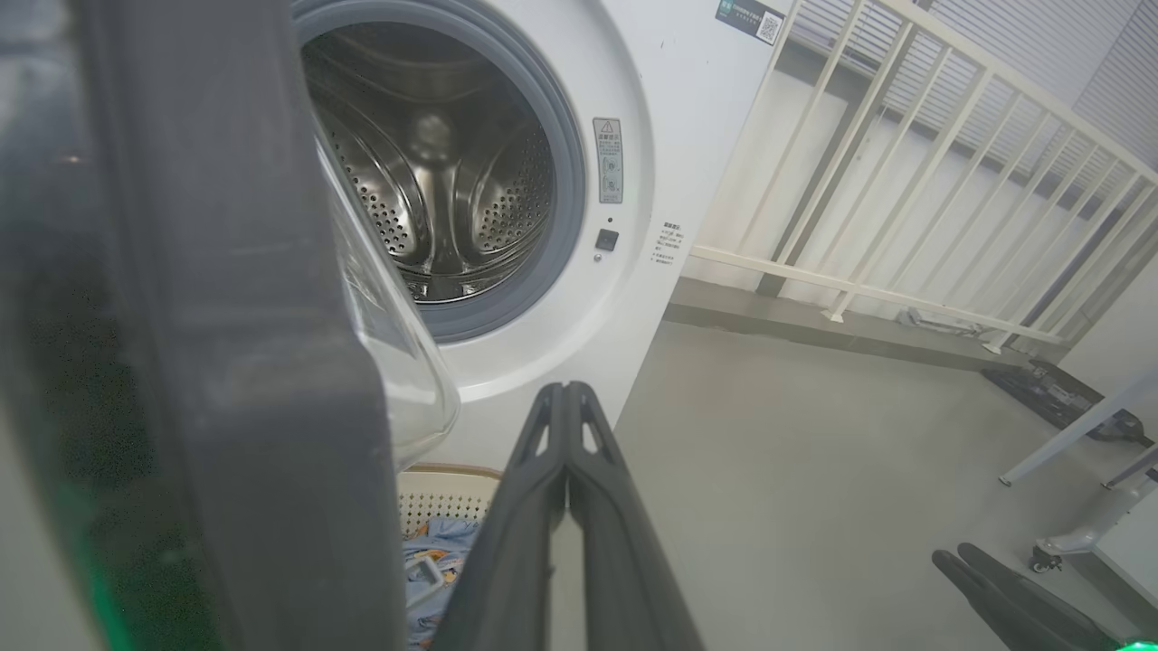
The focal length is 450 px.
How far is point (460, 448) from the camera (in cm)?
56.1
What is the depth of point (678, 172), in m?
0.420
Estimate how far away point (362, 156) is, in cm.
64.9
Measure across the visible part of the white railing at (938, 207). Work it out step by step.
Real span ≈ 75.6 cm
Edge pixels: (878, 299), (1026, 77)
Span in the image = √((1026 − 878)² + (299 − 77)²) = 267 px
